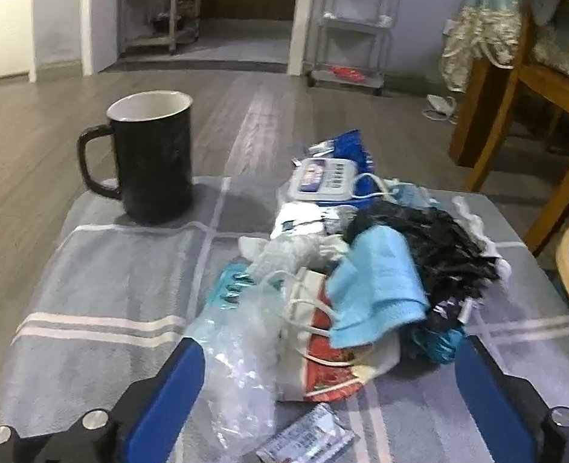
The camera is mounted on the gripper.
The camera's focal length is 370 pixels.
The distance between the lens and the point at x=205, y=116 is 121.5 centimeters.
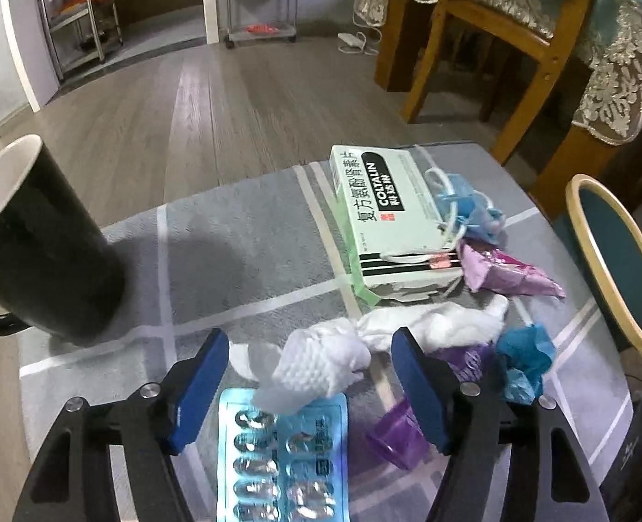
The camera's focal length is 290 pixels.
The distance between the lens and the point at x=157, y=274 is 16.6 centimeters.
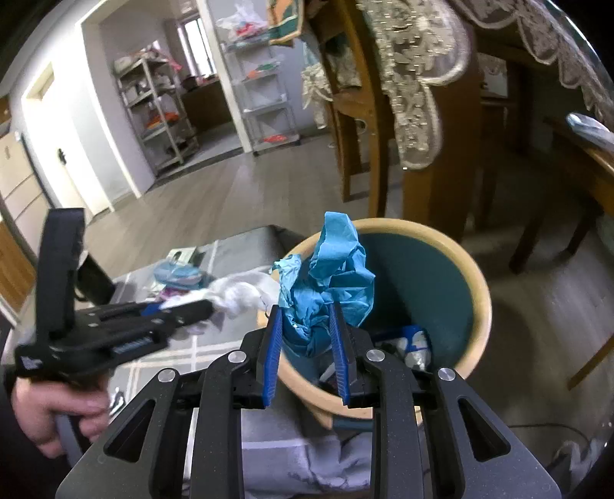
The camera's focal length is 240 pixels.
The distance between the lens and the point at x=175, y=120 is 183.8 centimeters.
